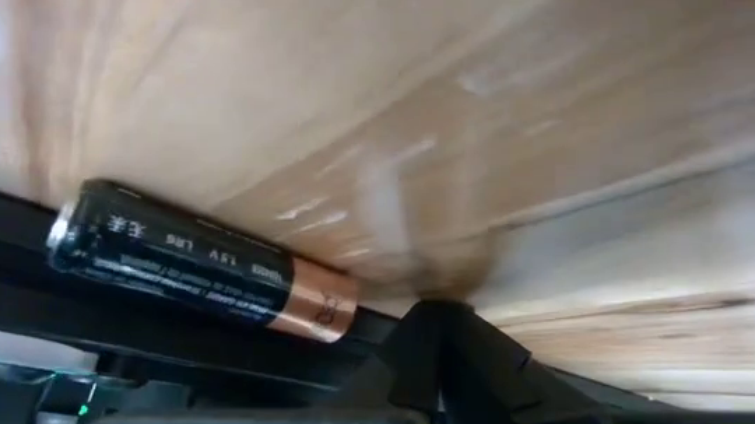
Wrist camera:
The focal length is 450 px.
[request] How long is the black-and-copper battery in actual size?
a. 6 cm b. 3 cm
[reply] a.
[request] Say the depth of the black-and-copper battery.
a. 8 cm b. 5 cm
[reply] a.
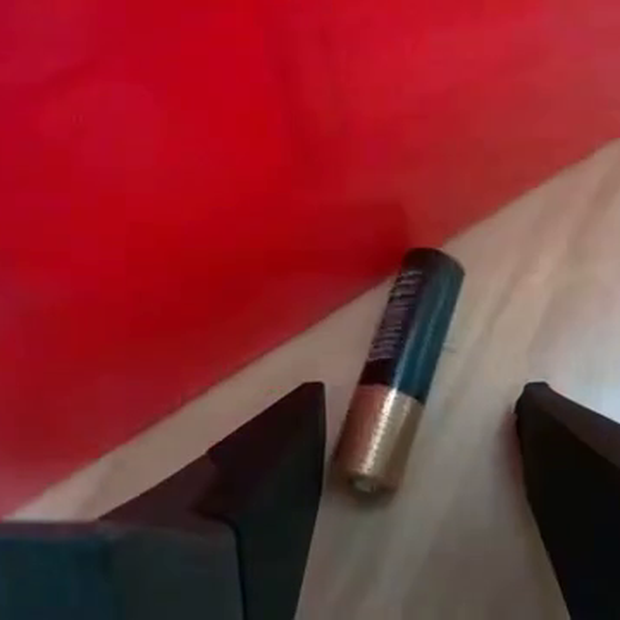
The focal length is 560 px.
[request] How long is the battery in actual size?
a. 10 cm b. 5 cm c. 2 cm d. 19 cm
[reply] b.
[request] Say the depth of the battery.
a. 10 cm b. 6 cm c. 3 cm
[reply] a.
